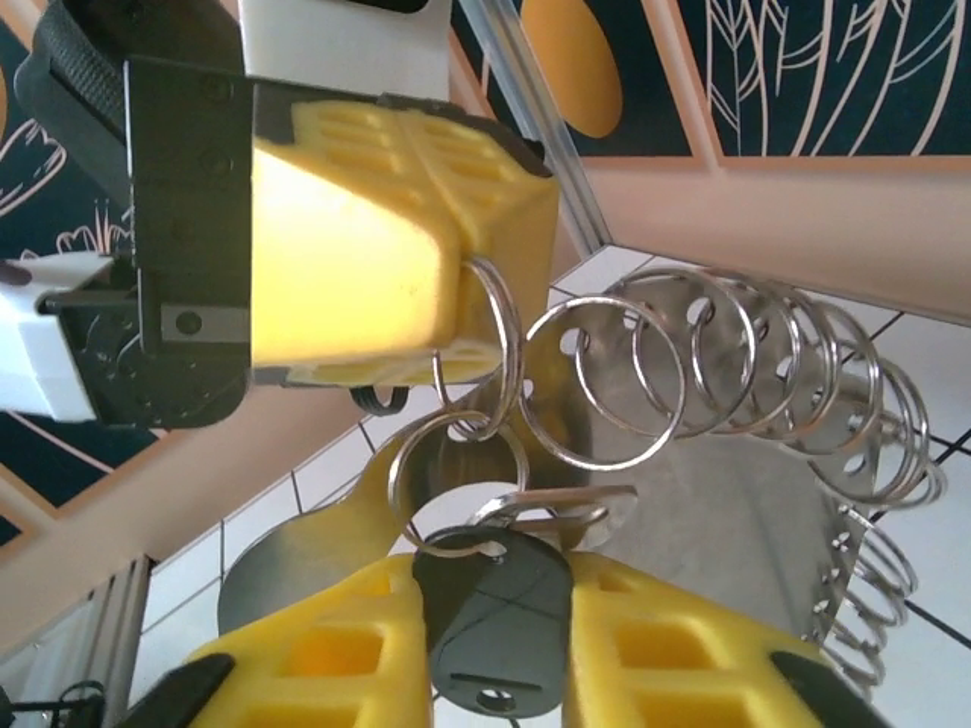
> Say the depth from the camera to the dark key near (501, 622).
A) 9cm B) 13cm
A
